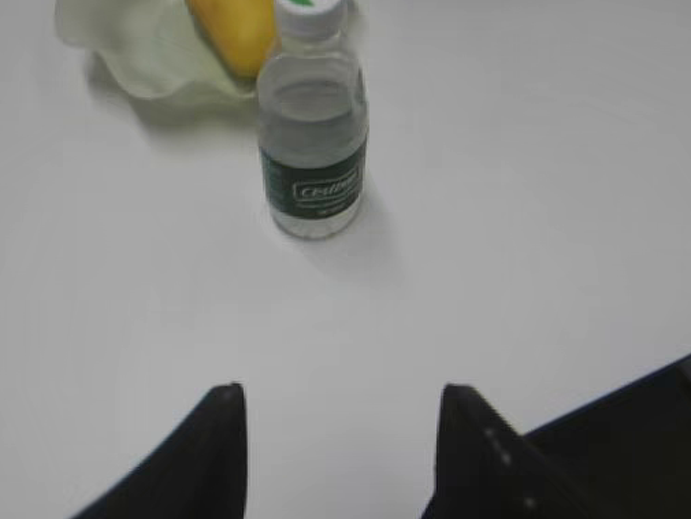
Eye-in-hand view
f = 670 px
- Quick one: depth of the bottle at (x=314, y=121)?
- ~0.335 meters
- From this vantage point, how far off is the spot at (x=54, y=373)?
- ~0.377 meters
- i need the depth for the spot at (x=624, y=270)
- ~0.427 meters
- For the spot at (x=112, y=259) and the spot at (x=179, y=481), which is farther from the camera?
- the spot at (x=112, y=259)
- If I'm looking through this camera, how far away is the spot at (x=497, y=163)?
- ~0.463 meters
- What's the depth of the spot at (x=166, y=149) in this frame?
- ~0.457 meters
